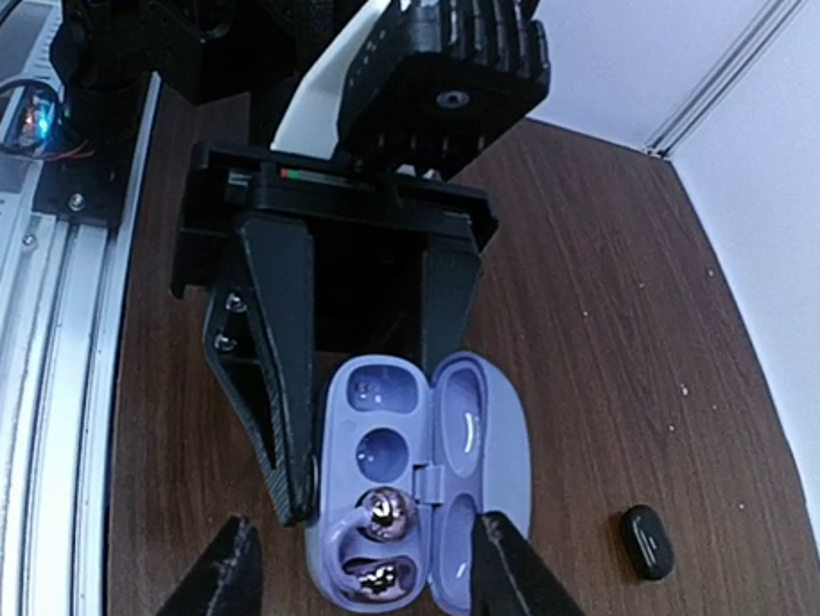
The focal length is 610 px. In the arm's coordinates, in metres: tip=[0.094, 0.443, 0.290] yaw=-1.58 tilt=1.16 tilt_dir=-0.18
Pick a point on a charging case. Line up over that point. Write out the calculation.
Charging case: pixel (445, 439)
Spot straight below the gripper: (305, 572)
Error right in the image ≈ 0.030 m
Error up in the image ≈ 0.031 m
Image right, in the arm's axes = (cos(yaw), sin(yaw)) = (cos(-1.58), sin(-1.58)) = (-0.009, -1.000)
Image up, in the arm's axes = (-sin(yaw), cos(yaw)) = (1.000, -0.009)
Move = error right · image right + error up · image up = 0.030 · (-0.009, -1.000) + 0.031 · (1.000, -0.009) = (0.031, -0.030) m
New position = tip + move = (0.094, 0.443) + (0.031, -0.030) = (0.125, 0.413) m
Distance to move = √(0.031² + (-0.030)²) = 0.043 m
Already lined up (within 0.02 m)? 0.043 ≥ 0.02, so no
